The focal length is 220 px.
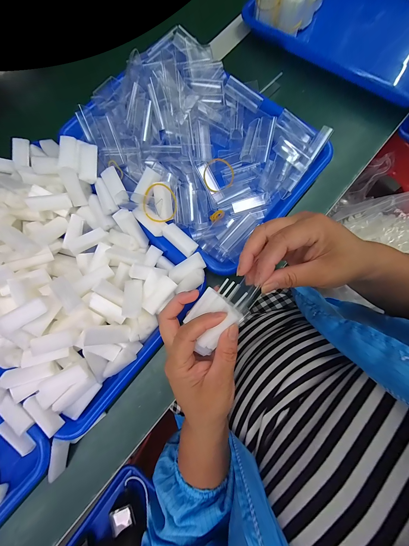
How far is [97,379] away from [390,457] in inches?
10.88

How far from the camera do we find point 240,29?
37.5cm

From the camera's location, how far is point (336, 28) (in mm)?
512

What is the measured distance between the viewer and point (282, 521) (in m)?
0.163

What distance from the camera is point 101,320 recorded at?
0.250 meters

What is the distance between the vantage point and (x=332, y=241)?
0.184m

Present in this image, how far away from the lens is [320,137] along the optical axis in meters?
0.292

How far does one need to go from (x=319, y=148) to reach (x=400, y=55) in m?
0.395

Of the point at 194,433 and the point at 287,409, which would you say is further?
the point at 287,409

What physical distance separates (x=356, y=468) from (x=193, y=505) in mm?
171

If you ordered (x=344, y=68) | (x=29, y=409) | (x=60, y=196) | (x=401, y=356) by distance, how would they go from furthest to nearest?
1. (x=344, y=68)
2. (x=60, y=196)
3. (x=29, y=409)
4. (x=401, y=356)

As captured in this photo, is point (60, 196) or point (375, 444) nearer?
point (375, 444)

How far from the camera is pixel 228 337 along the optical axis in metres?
0.198

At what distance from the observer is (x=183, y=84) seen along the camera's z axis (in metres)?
0.309

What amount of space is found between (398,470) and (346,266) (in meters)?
0.149

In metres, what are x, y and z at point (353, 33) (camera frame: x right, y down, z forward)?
(0.338, -0.541, 0.490)

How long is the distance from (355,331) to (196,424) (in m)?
0.184

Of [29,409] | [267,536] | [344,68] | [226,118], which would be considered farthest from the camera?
[344,68]

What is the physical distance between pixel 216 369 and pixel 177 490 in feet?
0.525

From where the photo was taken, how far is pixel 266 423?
9.40 inches

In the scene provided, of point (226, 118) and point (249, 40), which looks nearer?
point (226, 118)

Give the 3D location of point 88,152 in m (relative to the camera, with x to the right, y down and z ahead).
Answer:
(-0.148, -0.153, 0.277)

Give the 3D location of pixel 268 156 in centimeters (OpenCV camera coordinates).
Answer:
(8.8, -16.2, 30.1)
